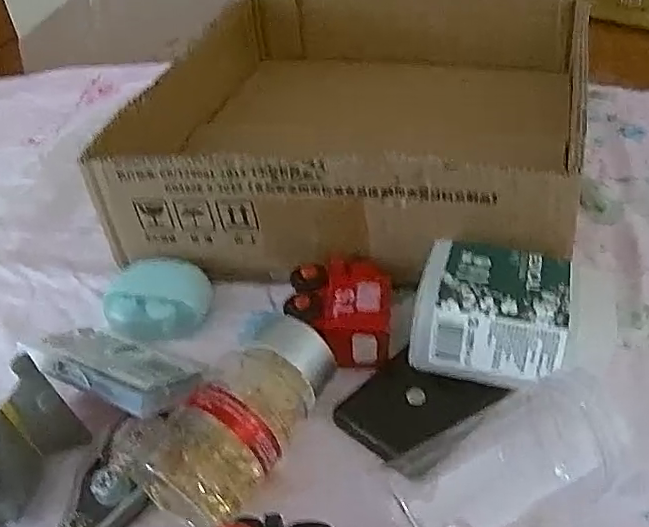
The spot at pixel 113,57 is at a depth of 677 mm.
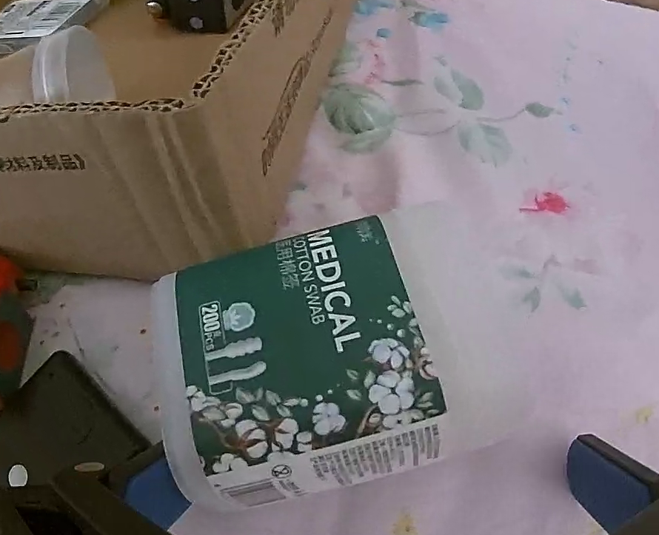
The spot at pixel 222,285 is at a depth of 136 mm.
